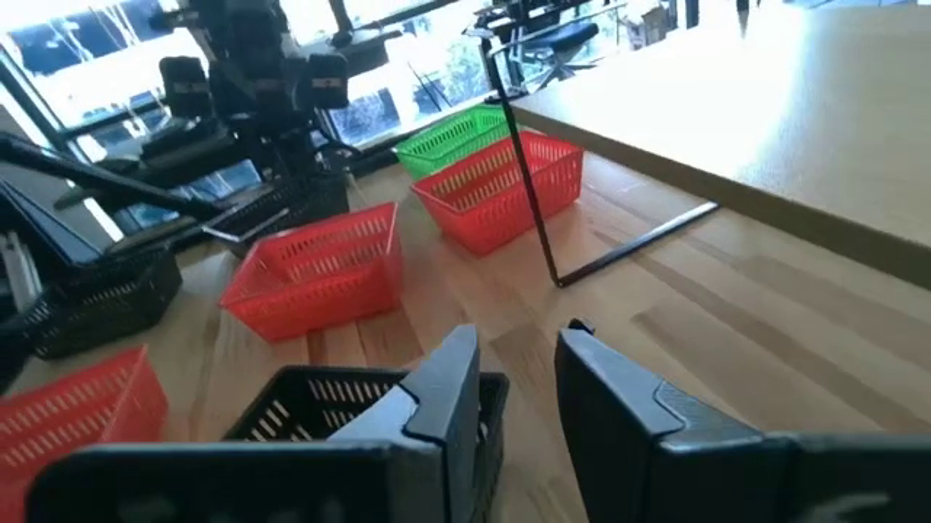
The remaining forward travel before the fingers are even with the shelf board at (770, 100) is 12.2 cm.
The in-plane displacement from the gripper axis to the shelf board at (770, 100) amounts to 11.9 cm right and 5.0 cm up.
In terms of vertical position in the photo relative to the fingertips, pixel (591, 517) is further down.
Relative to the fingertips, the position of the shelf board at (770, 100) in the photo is higher.
